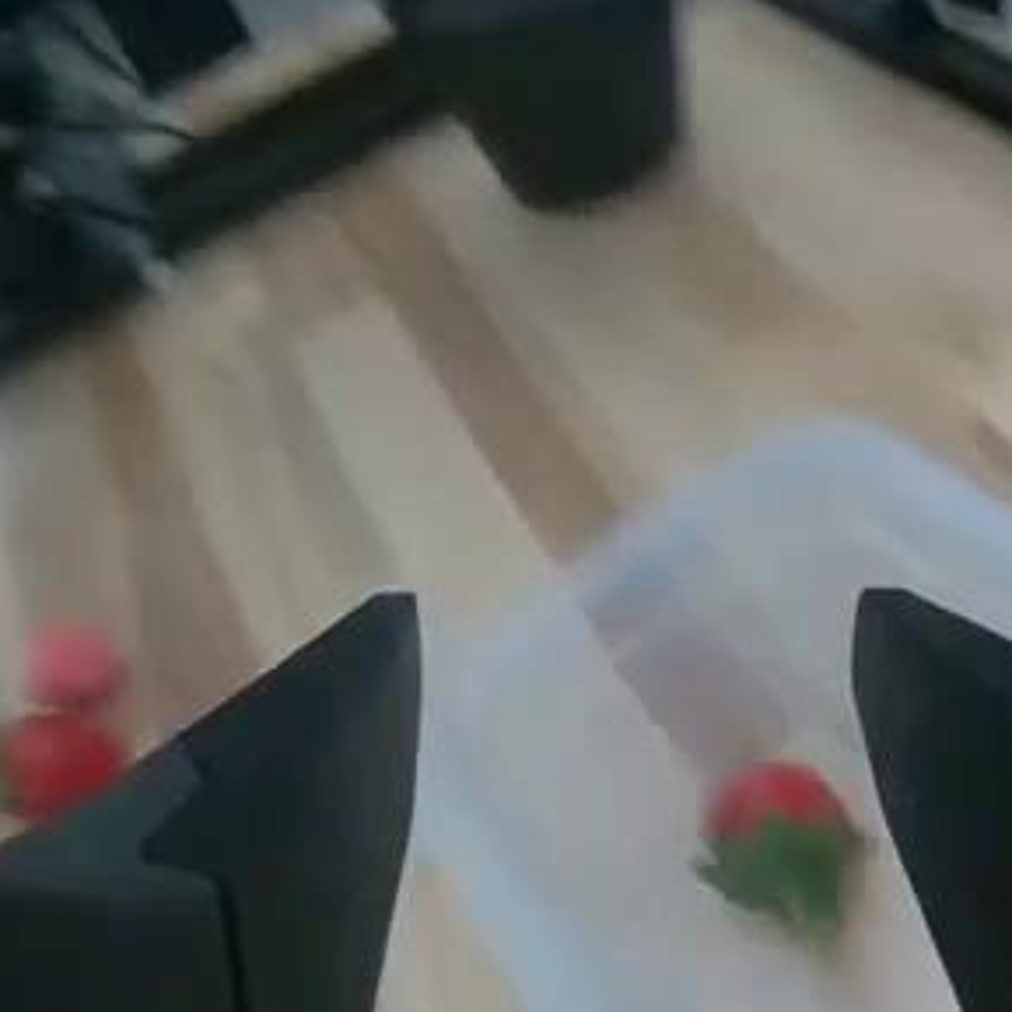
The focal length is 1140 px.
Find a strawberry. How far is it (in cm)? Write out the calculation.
Position in the image: (782, 838)
Edge pixels: (709, 803), (853, 875)
Span in pixels = √((853 - 709)² + (875 - 803)²) = 161 px
True span ≈ 3.4 cm
Depth = focal length · true span / span in pixels = 1140 · 3.4 / 161 = 24.1 cm
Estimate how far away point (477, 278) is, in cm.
46.6
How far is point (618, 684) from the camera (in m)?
0.319
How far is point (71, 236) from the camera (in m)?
0.529
